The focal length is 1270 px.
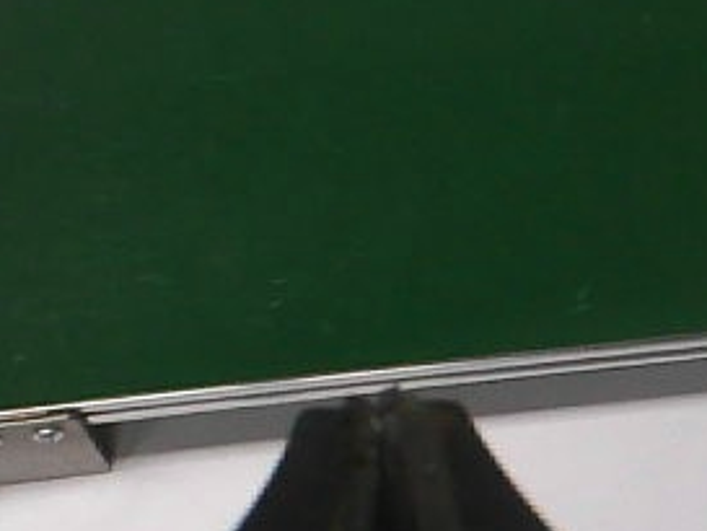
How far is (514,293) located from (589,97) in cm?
6.4

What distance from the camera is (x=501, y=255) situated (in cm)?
34.2

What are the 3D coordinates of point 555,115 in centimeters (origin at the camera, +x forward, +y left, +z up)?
(35.7, -5.7, 4.3)

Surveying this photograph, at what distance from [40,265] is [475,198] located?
0.387 ft

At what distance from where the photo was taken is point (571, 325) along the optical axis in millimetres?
336

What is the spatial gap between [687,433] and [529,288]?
95 millimetres

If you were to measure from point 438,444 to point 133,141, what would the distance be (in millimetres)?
259

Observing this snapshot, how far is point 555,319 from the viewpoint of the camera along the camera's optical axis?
13.23 inches

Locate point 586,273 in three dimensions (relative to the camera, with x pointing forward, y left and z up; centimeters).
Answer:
(34.1, -6.3, -0.2)

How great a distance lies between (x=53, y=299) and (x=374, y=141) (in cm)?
9.6

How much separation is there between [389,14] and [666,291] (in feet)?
0.366

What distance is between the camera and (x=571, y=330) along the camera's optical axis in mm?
335

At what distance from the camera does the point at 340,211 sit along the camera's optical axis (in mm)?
345

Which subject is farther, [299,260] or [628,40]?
[628,40]

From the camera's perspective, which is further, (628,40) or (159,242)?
(628,40)

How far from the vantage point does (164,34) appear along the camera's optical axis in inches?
14.22

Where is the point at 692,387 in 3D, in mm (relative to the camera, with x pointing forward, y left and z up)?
(404, -108, -38)

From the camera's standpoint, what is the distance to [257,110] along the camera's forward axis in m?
0.355

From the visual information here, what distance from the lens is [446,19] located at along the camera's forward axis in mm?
366

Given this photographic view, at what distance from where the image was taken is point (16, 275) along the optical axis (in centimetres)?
33.5
